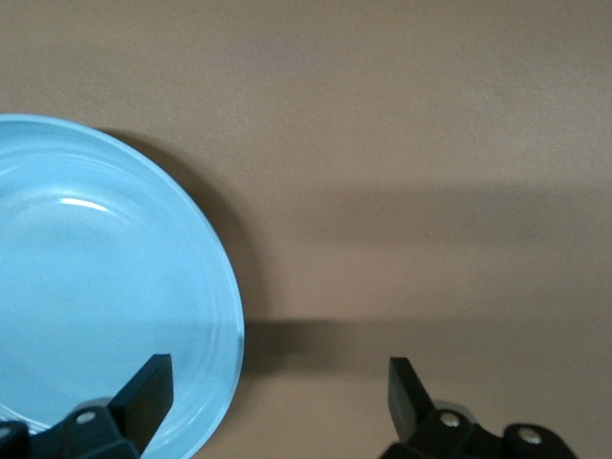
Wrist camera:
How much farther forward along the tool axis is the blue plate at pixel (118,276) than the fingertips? 4 cm
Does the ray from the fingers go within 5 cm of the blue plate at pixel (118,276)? no
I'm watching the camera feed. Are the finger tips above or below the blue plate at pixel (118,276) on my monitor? below
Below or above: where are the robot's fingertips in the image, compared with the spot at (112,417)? above
